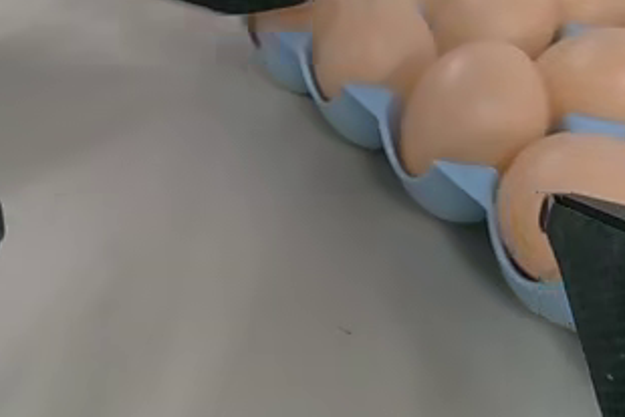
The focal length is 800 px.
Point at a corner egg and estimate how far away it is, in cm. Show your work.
Position in the image: (478, 105)
Endpoints: (404, 113), (546, 100)
Apparent span = sqrt((546 - 404)**2 + (113 - 100)**2) = 143 px
Actual span ~ 4.0 cm
Depth = focal length * actual span / apparent span = 800 * 4.0 / 143 = 22.4 cm
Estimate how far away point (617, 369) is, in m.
0.086
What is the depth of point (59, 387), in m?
0.189
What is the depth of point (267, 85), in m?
0.315
